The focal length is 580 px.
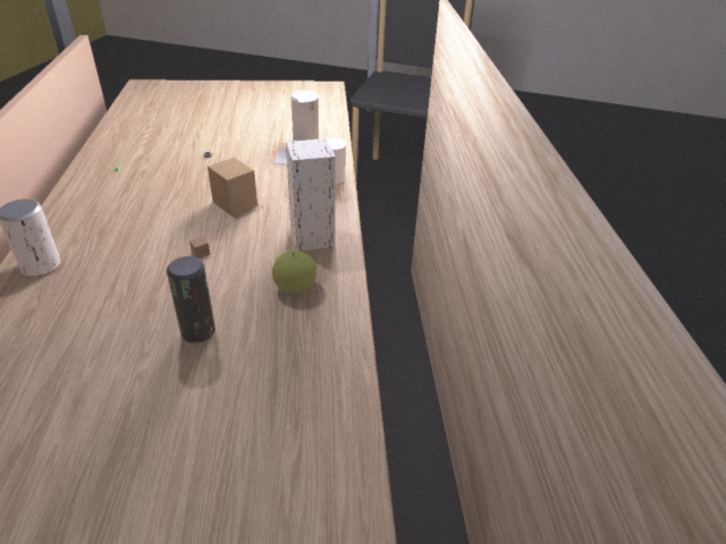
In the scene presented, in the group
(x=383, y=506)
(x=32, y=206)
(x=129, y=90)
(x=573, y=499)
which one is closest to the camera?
(x=383, y=506)

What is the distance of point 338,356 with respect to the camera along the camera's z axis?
87.9cm

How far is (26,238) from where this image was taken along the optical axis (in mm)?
953

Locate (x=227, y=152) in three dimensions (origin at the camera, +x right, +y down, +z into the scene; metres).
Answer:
(-0.327, -0.289, 1.394)

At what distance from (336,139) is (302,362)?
0.589 meters

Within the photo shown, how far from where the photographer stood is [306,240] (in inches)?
42.35

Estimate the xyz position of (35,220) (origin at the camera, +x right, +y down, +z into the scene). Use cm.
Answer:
(-53.9, -8.5, 95.0)

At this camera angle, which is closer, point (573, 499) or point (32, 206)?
point (573, 499)

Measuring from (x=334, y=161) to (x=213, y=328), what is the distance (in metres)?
0.344

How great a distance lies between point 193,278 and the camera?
2.668 ft

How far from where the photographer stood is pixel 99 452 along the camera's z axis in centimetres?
73.4

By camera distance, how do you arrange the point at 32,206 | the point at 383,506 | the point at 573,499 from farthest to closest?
the point at 32,206 → the point at 573,499 → the point at 383,506

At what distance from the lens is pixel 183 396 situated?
2.657 ft

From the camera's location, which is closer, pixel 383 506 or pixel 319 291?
pixel 383 506

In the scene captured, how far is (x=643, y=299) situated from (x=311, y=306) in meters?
0.515

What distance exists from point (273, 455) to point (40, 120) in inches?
43.03

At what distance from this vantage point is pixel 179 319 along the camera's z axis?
86.2 cm

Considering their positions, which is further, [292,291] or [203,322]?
[292,291]

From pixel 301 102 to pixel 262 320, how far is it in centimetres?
63.3

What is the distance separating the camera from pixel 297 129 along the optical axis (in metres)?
1.400

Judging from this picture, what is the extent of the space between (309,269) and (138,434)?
0.359m

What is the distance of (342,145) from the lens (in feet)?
4.105

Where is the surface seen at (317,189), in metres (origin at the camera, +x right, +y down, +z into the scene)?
(-0.081, -0.145, 1.014)
